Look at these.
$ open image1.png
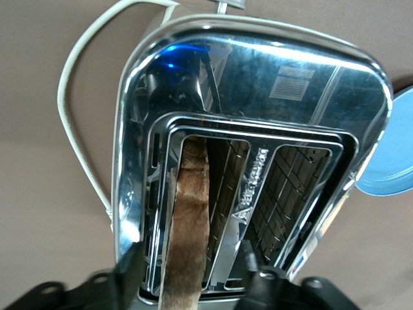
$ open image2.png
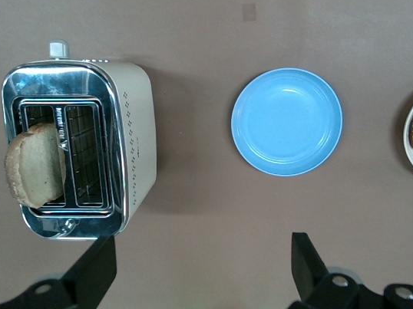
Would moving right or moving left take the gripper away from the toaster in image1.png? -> Left.
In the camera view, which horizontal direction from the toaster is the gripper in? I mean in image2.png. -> Right.
